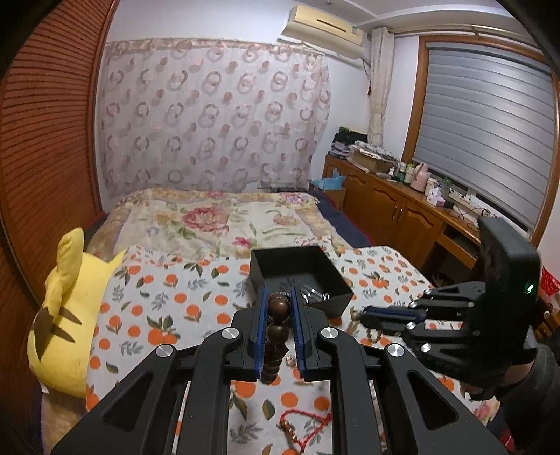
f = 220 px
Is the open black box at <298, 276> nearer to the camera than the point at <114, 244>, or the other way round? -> The open black box at <298, 276>, by the look of it.
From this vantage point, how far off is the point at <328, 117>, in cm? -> Looks like 204.9 cm.
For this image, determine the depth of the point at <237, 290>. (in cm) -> The camera is 34.7 cm from the point at <237, 290>.
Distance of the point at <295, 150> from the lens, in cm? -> Around 211.8 cm.
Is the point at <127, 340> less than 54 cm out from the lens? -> Yes
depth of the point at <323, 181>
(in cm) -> 194.9 cm.
